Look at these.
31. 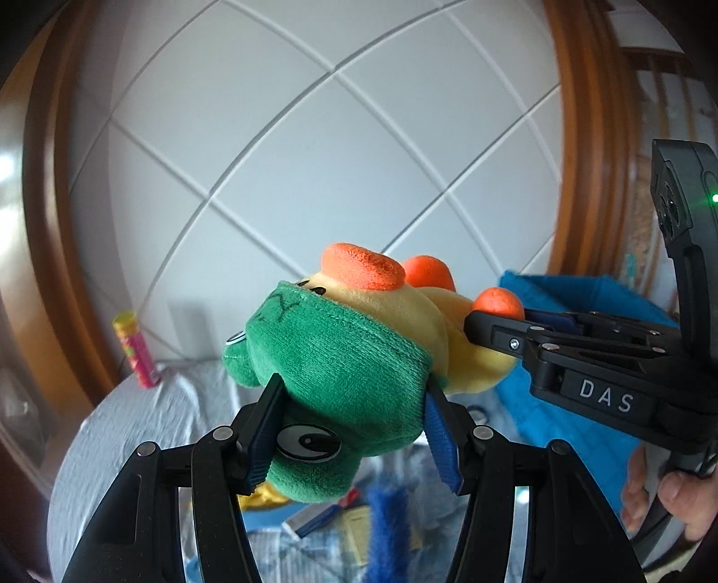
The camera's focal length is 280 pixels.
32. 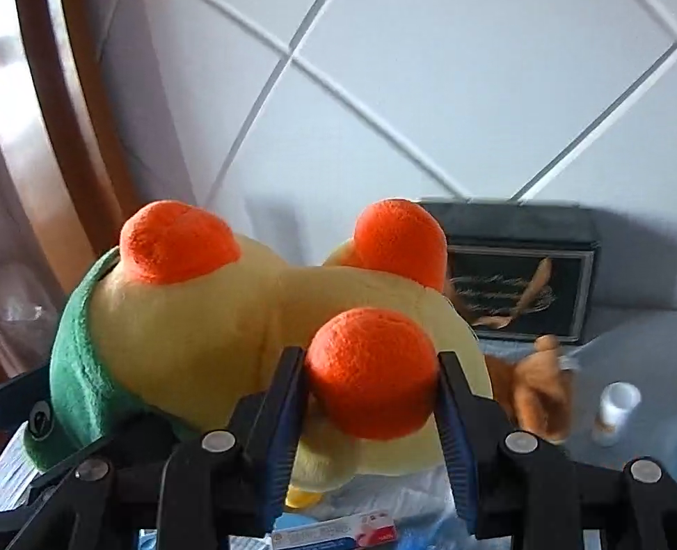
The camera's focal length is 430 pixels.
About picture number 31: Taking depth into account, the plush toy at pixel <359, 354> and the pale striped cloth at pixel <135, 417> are 70.6 cm apart.
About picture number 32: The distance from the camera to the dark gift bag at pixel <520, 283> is 54.4 cm.
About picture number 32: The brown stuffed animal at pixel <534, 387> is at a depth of 42.4 cm.
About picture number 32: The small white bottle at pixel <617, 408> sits 38.9 cm from the camera.
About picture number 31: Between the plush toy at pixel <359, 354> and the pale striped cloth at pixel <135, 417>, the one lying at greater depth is the pale striped cloth.
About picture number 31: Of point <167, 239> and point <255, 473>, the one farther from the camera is point <167, 239>.
